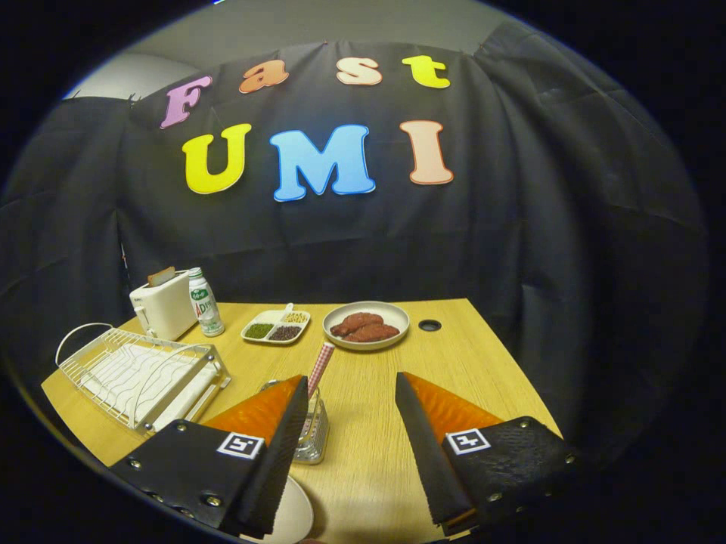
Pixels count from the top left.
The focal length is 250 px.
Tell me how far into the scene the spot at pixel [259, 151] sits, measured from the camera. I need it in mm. 729 millimeters
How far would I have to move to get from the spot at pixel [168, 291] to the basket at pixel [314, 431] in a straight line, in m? 0.536 meters
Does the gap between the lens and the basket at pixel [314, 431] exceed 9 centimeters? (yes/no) yes
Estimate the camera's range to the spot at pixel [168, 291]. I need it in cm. 48.2 centimeters
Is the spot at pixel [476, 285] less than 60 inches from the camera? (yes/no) yes
